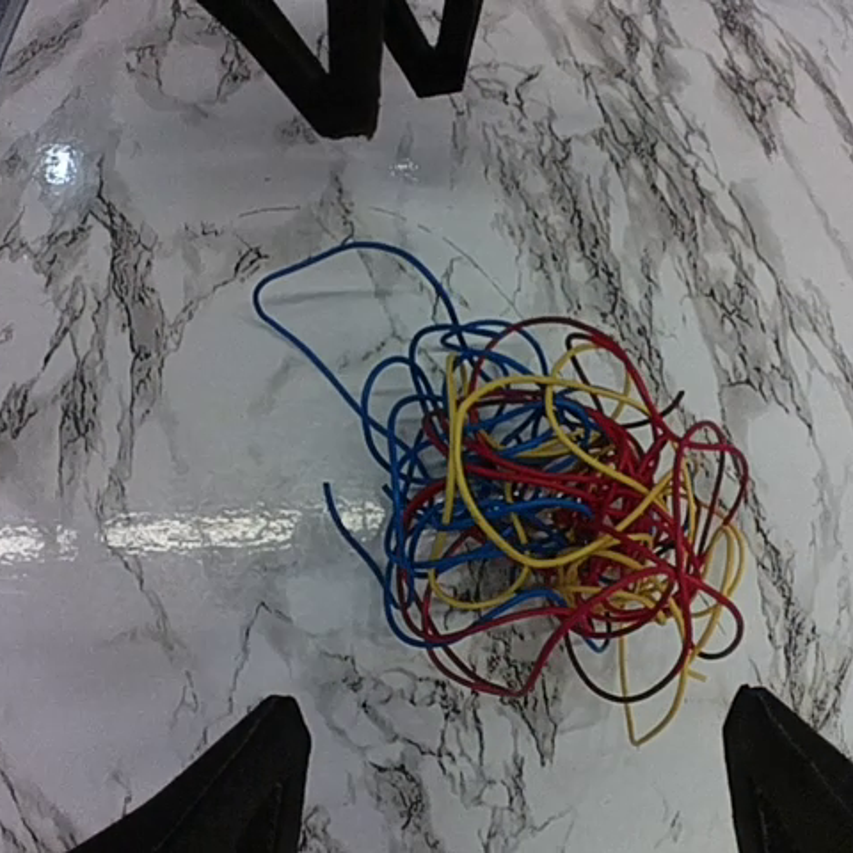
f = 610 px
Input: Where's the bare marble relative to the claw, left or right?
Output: Going by the photo, right.
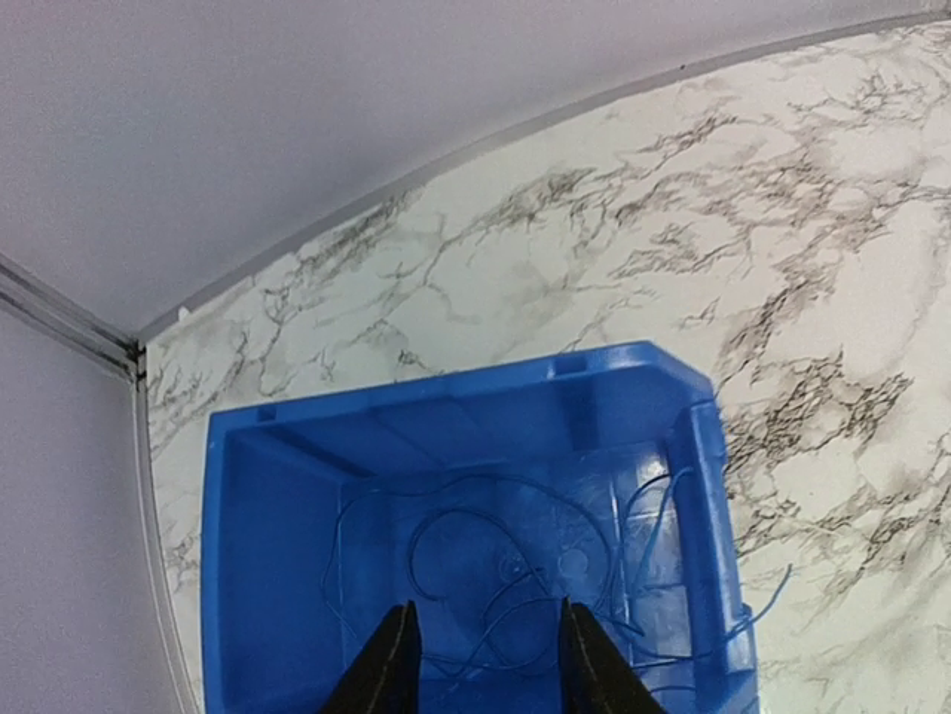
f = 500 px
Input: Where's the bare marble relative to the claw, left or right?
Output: Going by the photo, right.
